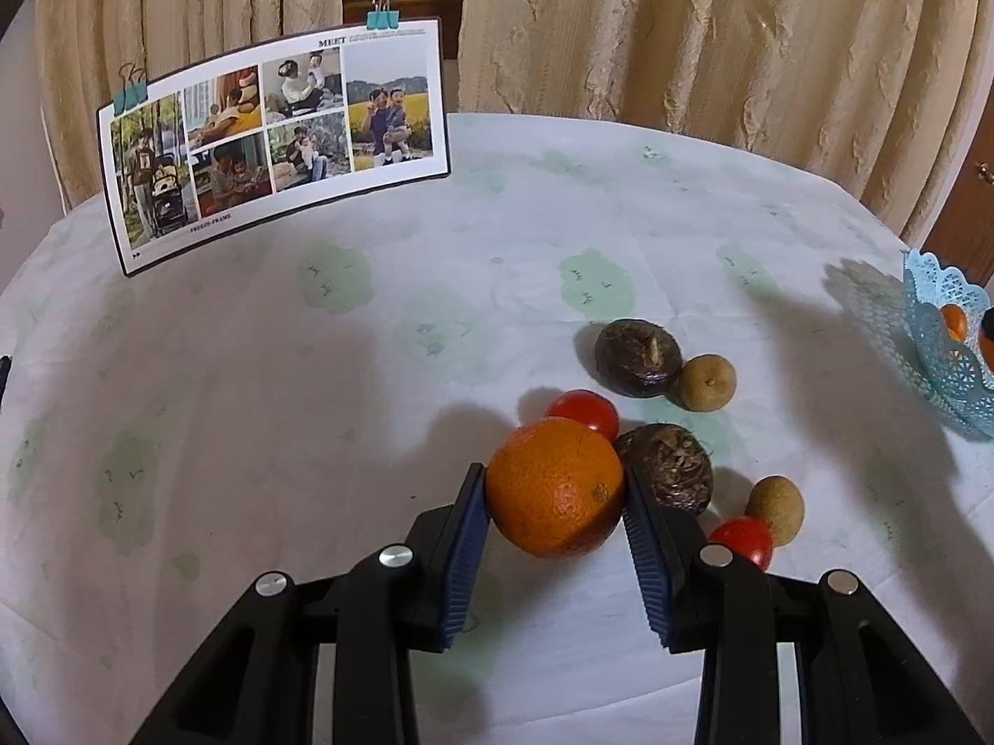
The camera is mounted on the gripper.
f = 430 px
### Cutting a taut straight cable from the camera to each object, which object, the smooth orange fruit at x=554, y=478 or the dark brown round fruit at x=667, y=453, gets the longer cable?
The dark brown round fruit.

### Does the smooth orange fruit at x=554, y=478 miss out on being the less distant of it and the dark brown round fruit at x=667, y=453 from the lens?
No.

